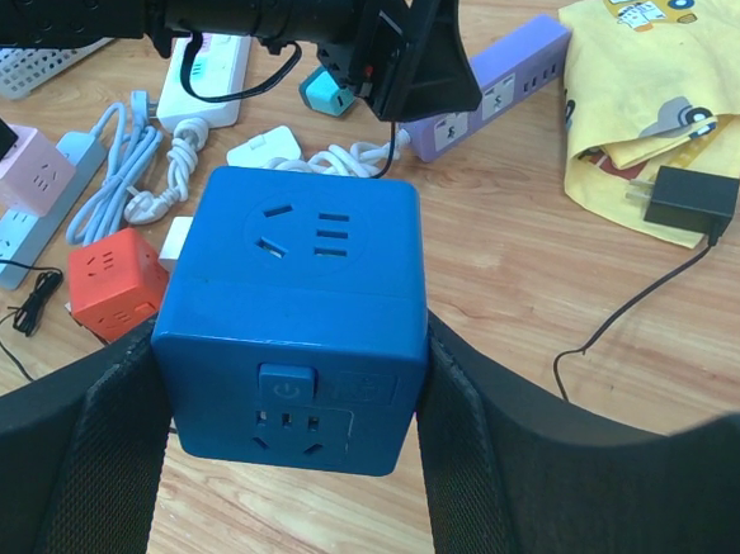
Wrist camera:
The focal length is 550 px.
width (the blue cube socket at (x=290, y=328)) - 0.055 meters
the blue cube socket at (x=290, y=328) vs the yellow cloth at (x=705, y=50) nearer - the blue cube socket
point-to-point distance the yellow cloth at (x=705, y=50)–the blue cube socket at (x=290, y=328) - 0.459 meters
